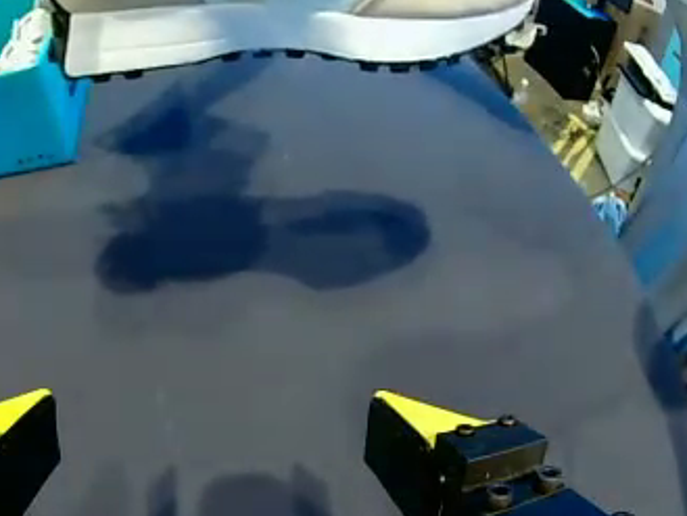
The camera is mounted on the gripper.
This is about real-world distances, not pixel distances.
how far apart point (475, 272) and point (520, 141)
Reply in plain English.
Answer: Measured in 3D, the distance from point (475, 272) to point (520, 141) is 0.266 m.
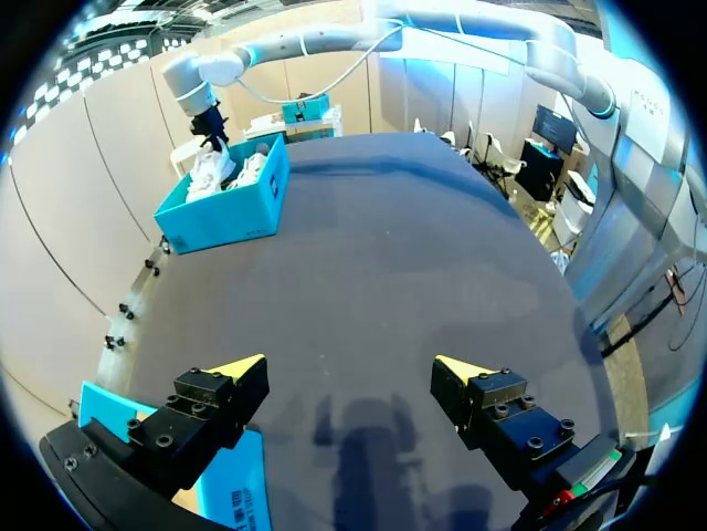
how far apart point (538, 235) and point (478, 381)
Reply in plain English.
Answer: Measured in 3D, the distance from point (538, 235) to point (478, 381) is 2.216 m.
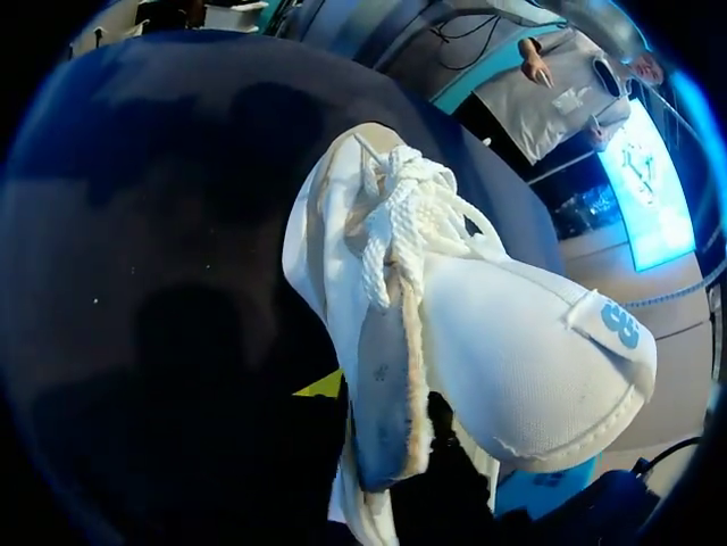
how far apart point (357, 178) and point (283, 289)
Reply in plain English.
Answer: Measured in 3D, the distance from point (357, 178) to point (283, 289) is 0.081 m.
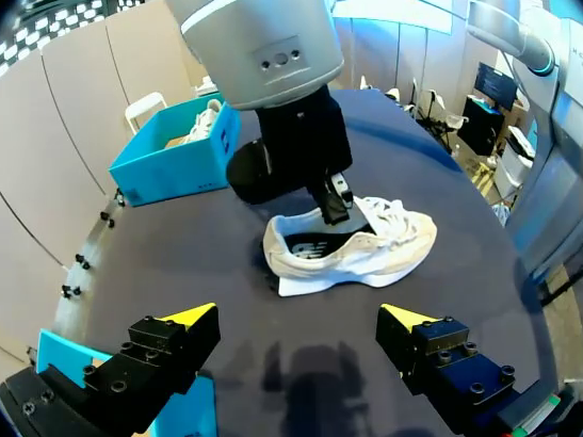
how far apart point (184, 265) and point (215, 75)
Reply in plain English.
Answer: Measured in 3D, the distance from point (184, 265) to point (215, 75) is 0.359 m.
